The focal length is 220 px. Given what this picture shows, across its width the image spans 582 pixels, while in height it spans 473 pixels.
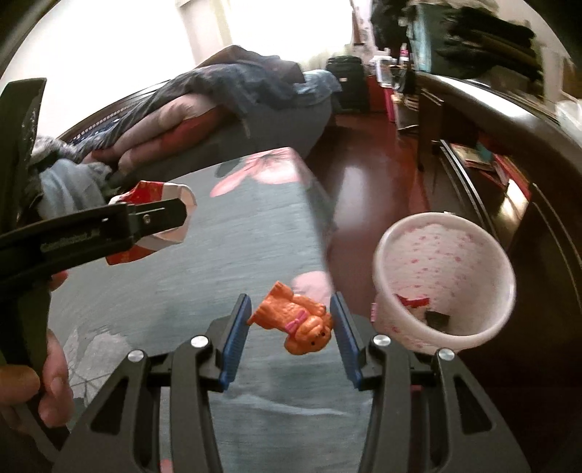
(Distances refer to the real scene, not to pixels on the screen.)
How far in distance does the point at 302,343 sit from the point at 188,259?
0.573 feet

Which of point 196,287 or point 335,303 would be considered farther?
point 196,287

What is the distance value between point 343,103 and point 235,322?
2.788 meters

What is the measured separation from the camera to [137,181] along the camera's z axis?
2.433 feet

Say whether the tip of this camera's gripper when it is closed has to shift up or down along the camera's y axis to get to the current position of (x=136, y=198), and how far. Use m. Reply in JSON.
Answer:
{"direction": "up", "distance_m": 0.068}

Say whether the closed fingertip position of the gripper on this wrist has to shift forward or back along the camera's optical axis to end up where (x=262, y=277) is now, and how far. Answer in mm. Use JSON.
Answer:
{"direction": "forward", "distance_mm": 60}

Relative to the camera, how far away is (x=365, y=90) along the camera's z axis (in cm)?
207.0

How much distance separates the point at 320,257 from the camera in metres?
0.192

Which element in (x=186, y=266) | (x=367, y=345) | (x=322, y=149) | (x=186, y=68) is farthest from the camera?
(x=186, y=68)

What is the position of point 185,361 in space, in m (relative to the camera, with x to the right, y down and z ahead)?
(-0.036, 0.040, 0.061)

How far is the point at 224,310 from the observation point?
17.1 centimetres

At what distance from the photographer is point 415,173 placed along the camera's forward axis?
1.231 m

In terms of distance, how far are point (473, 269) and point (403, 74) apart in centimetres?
155.0

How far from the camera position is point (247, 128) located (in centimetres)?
58.2

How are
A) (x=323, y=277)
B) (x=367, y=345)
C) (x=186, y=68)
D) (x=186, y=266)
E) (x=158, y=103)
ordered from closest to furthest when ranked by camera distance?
(x=367, y=345), (x=323, y=277), (x=186, y=266), (x=158, y=103), (x=186, y=68)

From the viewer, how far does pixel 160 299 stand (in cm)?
19.1

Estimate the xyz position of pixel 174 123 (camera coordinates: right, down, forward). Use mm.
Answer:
(-351, -351, 531)

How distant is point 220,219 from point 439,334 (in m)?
0.288

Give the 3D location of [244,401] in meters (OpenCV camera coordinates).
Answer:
(-0.031, 0.103, 0.116)

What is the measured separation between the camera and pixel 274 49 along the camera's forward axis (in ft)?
7.115

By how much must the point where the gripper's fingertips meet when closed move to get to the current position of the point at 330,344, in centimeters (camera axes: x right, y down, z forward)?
(2.4, 3.1, 0.7)

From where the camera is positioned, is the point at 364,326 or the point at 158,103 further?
the point at 158,103

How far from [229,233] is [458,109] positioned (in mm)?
712

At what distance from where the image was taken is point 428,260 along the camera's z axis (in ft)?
1.222

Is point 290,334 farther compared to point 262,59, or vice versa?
point 262,59

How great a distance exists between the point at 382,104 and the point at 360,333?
283.3 cm

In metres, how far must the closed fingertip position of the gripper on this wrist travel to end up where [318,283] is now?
0.048
